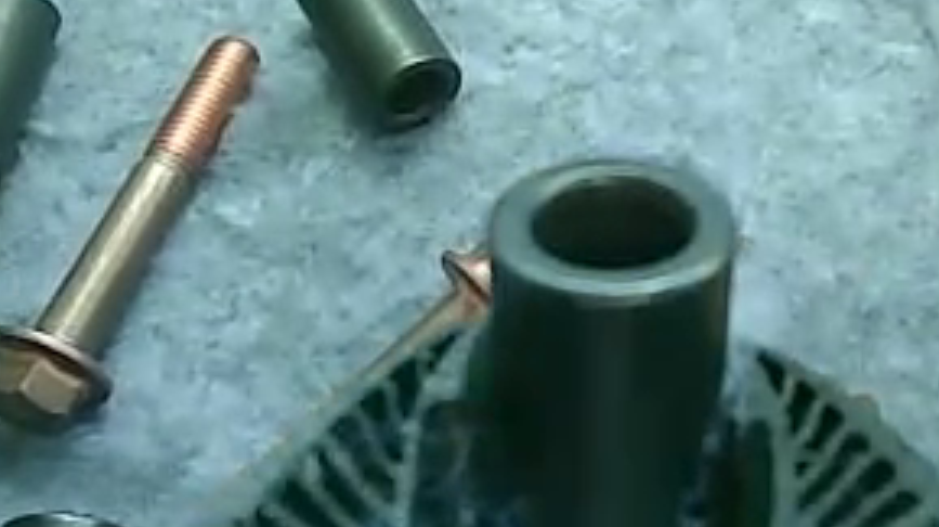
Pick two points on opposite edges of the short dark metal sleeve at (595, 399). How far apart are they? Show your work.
Physical size ≈ 1.9 cm
Edge pixels: (472, 389), (714, 410)
Size in the image = √((714 − 472)² + (410 − 389)²) = 243 px
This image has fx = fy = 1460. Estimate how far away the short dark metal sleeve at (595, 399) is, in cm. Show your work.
Distance = focal length × physical size / size in the image = 1460 × 1.9 / 243 = 11.4 cm
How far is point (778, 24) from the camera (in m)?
0.27
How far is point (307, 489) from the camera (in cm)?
10.1
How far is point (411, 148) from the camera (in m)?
0.26
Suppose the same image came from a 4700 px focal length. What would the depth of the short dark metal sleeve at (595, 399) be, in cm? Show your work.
Distance = focal length × physical size / size in the image = 4700 × 1.9 / 243 = 36.7 cm
